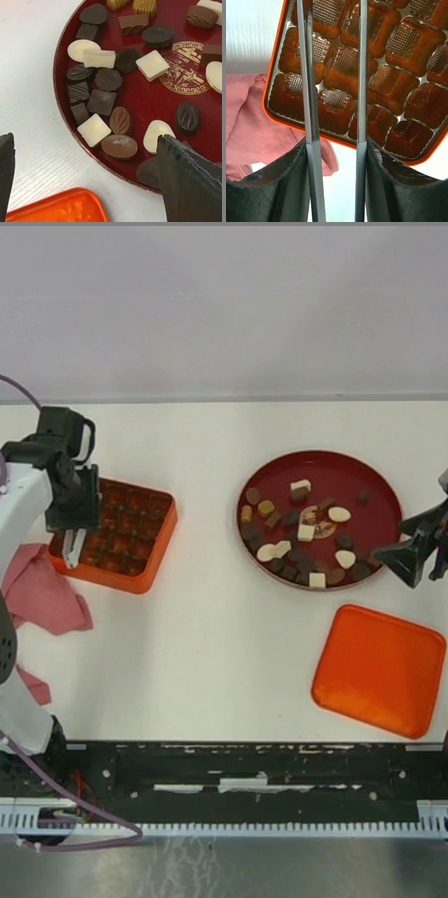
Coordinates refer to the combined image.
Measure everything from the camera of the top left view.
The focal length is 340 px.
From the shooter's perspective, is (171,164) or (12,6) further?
(12,6)

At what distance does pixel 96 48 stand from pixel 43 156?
0.449ft

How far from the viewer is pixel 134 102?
0.37 metres

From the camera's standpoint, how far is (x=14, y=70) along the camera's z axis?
1.358 feet

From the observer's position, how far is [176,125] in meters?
0.35

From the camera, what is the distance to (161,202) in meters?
0.33

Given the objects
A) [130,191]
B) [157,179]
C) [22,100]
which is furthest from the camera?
[22,100]

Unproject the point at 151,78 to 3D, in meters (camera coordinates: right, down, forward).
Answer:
(0.044, -0.036, 0.368)

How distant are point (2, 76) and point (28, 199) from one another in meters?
0.16

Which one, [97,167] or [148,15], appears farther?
[148,15]

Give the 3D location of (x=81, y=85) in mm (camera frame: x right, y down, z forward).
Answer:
(-34, -29, 373)

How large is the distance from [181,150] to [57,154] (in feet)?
0.84

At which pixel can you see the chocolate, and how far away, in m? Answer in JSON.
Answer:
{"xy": [152, 65], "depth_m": 0.368}

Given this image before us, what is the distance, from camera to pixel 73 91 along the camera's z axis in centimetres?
36.9

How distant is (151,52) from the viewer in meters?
0.37

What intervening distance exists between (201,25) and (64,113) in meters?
0.19

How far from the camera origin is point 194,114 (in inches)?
13.51

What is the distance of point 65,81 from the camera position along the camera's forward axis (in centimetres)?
38.1
